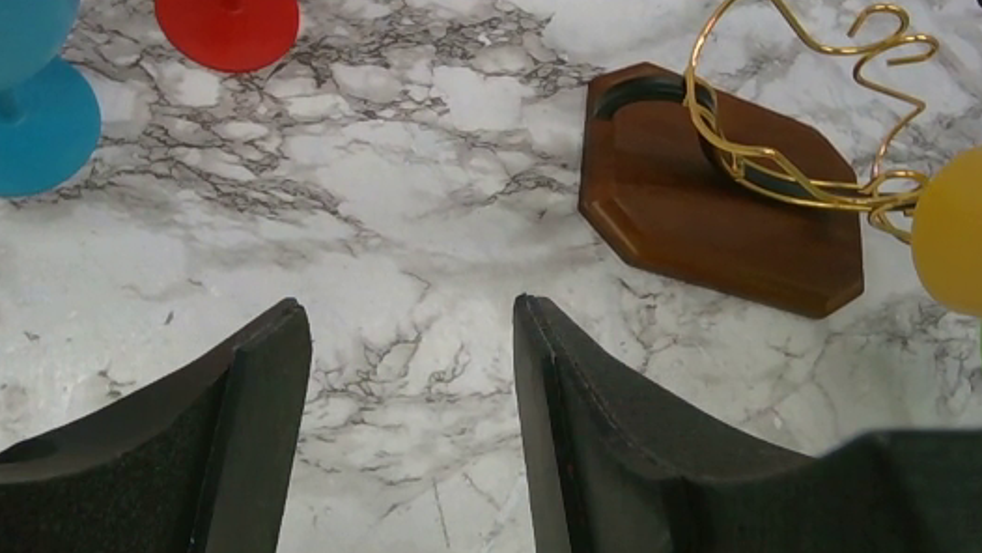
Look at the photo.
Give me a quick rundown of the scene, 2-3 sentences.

A dark two-finger gripper is open over a white marble-look surface with grey veining, and nothing is between its fingers. At upper right there's a bent gold wire piece on a brown wooden base, with a yellow object cut off by the right edge. Blue and red pieces with round, flat bases are partly visible at the upper left.

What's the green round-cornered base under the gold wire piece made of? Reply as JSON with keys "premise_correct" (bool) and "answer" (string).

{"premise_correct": false, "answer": "The base isn't green or round-cornered; it's brown with angled-off corners and looks like wood."}

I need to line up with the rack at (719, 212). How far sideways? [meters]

right 0.177 m

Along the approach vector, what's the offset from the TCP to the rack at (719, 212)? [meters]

0.209 m

